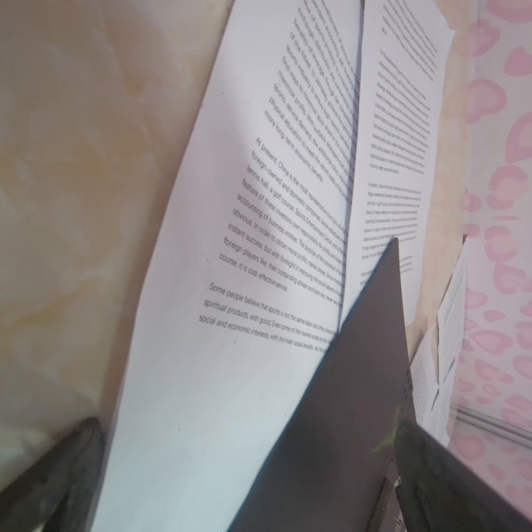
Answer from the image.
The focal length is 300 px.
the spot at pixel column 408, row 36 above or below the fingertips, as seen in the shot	Above
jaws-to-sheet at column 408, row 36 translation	Right: 13.6 centimeters, then up: 13.5 centimeters, then forward: 23.1 centimeters
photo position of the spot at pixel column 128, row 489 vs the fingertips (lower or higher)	Lower
